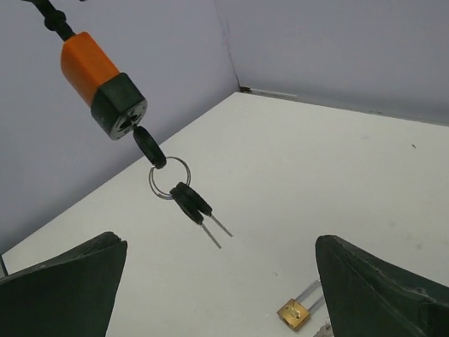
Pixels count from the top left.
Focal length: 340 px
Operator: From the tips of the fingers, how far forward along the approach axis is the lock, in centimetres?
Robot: 6.8
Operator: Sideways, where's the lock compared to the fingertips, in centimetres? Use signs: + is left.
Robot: -8.1
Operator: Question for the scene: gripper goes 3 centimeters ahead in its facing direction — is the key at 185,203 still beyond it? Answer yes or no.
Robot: yes
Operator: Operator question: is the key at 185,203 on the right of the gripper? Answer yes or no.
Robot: no
